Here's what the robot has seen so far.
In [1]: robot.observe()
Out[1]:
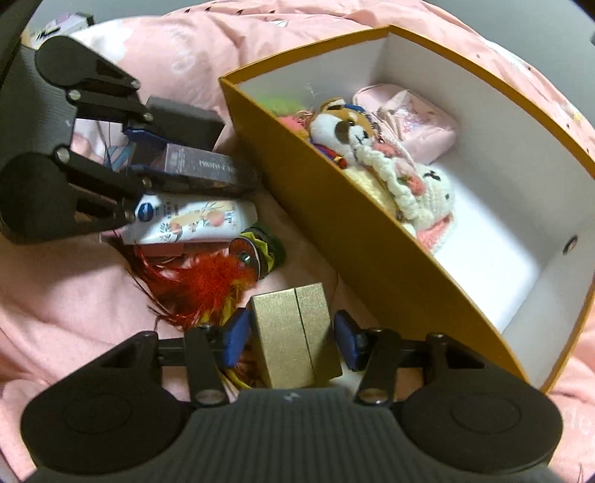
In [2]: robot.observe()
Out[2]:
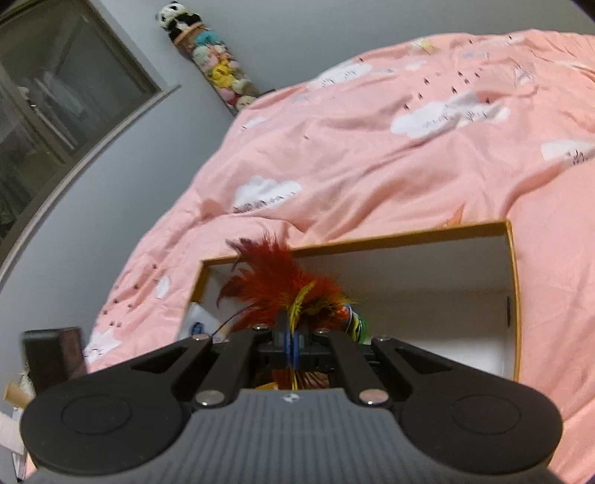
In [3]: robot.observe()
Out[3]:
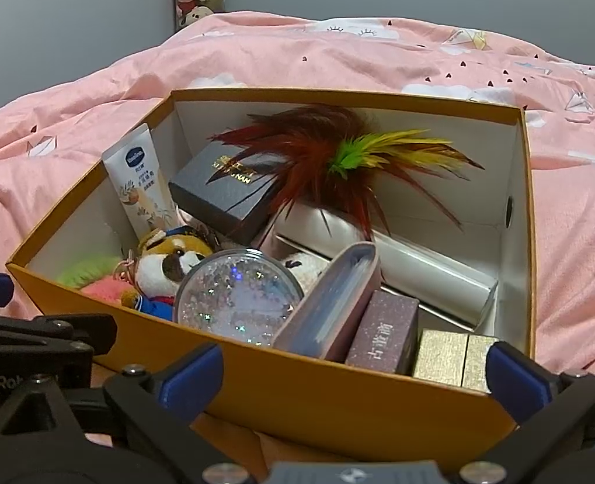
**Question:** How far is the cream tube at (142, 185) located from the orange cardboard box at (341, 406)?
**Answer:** 24.4 cm

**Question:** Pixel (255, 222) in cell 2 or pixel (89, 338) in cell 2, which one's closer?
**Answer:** pixel (255, 222) in cell 2

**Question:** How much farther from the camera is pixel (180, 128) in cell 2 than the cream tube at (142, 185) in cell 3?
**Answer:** 133.9 cm

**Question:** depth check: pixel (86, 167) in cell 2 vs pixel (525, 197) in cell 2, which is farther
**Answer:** pixel (86, 167) in cell 2

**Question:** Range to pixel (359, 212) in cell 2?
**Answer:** 36.7 cm

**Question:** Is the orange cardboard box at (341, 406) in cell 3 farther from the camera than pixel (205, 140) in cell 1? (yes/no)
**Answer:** no

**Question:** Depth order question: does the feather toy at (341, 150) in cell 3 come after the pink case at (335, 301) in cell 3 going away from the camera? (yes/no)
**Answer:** yes

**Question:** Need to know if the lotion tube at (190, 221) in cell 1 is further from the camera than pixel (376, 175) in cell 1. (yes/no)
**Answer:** yes

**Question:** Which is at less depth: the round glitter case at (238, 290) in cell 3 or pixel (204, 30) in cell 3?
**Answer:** the round glitter case at (238, 290) in cell 3

